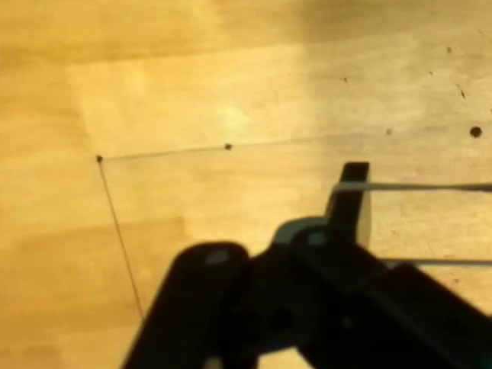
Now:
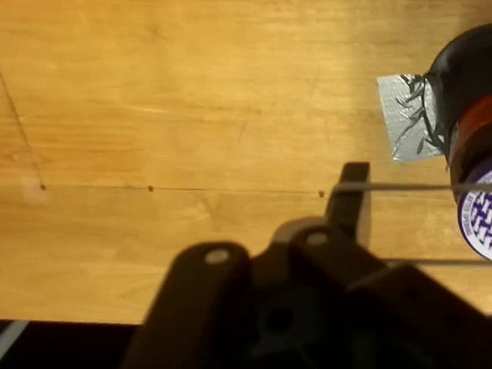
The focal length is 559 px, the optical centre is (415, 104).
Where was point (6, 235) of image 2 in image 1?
out of view
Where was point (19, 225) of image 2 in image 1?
out of view
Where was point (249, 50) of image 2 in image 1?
hidden
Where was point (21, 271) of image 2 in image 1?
out of view
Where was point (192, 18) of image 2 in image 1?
hidden
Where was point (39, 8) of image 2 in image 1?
hidden
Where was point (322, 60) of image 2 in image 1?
hidden
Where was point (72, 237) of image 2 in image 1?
out of view
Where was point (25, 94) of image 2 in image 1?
out of view
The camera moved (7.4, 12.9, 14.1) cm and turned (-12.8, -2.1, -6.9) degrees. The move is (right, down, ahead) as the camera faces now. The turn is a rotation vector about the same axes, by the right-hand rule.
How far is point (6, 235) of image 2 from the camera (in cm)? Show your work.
Same point in image 1: out of view, so can't triangulate
Estimated depth ≈ 48.0 cm
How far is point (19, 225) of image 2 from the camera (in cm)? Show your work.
Same point in image 1: out of view, so can't triangulate
Estimated depth ≈ 47.3 cm
